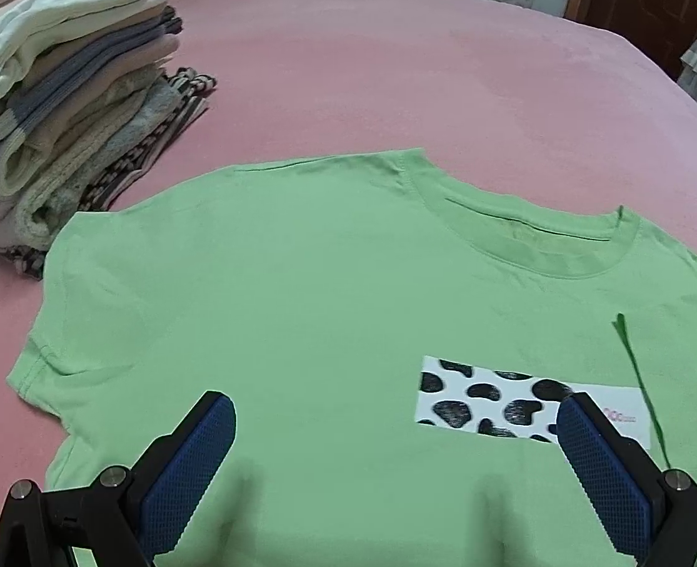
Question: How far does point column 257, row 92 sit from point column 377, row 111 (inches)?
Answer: 6 in.

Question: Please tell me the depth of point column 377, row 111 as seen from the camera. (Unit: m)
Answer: 0.34 m.

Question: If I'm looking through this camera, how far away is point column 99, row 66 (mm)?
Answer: 216 mm.

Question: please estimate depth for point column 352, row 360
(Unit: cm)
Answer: 18 cm.

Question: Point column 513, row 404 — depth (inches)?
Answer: 6 in.

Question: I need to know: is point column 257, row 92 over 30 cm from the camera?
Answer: Yes.

